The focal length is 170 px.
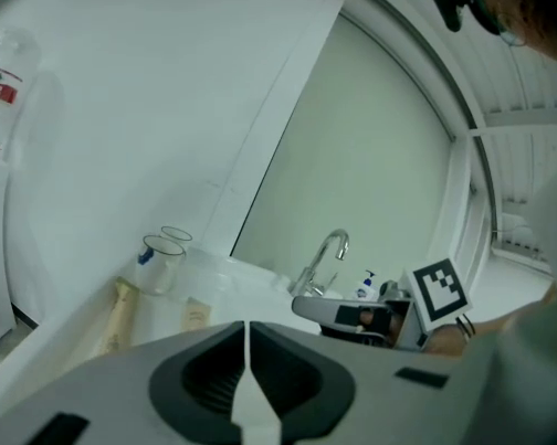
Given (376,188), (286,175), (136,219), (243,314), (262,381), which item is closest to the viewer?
(262,381)

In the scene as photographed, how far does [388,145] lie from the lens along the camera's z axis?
2.943 ft

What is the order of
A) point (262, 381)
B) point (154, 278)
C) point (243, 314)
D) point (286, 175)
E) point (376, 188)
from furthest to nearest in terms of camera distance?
point (376, 188) → point (286, 175) → point (243, 314) → point (154, 278) → point (262, 381)

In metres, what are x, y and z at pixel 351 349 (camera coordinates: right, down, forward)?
(0.037, 0.059, 0.065)

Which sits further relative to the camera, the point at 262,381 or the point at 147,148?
the point at 147,148

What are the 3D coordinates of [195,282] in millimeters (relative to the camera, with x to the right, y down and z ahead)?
(-198, 143, 350)

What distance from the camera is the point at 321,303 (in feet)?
0.565

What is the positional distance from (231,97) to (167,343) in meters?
0.592

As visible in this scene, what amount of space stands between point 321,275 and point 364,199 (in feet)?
1.491

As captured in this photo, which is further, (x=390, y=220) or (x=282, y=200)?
(x=390, y=220)

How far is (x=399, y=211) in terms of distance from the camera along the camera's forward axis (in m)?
0.990

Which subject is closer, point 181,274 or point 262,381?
point 262,381

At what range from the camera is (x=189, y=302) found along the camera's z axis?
249 millimetres

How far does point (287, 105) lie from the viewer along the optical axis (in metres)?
0.502

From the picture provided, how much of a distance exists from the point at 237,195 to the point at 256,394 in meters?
0.459

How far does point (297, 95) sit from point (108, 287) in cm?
70.9

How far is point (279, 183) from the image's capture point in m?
0.683

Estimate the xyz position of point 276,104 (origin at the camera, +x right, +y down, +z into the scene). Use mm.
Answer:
(6, -381, 489)

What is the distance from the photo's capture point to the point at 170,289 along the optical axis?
0.275 meters

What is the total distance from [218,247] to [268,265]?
28.6 cm

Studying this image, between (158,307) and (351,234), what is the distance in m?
0.870

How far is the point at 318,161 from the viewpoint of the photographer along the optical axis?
2.423 ft

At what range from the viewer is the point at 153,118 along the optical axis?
0.368m
